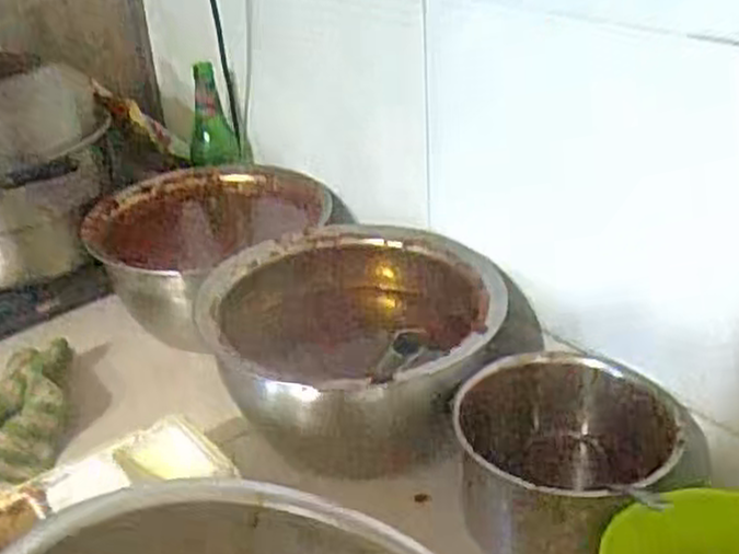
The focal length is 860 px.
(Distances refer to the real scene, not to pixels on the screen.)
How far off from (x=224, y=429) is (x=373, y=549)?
0.348 m

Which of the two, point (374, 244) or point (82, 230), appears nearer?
point (374, 244)

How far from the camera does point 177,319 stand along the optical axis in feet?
3.242

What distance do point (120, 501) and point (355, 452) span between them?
11.65 inches

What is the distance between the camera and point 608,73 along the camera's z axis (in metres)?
0.877

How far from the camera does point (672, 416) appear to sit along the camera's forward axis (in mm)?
740

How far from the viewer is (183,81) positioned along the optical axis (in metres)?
1.351

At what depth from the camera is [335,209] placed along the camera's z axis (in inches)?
43.28

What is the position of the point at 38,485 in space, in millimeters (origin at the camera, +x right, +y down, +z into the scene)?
(-292, 184, 736)

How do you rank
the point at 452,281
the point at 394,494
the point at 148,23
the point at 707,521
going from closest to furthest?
the point at 707,521
the point at 394,494
the point at 452,281
the point at 148,23

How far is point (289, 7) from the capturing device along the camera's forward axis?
3.598 ft

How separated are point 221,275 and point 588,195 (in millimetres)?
471

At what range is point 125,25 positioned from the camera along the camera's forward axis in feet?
4.284

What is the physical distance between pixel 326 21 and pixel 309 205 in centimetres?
23.0

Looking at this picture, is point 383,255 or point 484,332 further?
point 383,255

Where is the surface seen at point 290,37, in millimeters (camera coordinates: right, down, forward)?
(-104, -314, 1127)

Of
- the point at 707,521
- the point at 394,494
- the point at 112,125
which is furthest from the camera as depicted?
the point at 112,125

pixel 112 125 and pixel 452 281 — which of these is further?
pixel 112 125

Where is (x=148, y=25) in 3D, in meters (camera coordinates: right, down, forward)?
(-0.339, -0.385, 1.296)

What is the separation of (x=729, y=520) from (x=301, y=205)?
0.635 meters

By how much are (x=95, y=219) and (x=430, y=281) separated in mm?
483

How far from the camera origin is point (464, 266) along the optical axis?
0.909 m

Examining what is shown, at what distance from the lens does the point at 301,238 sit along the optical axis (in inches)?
37.66
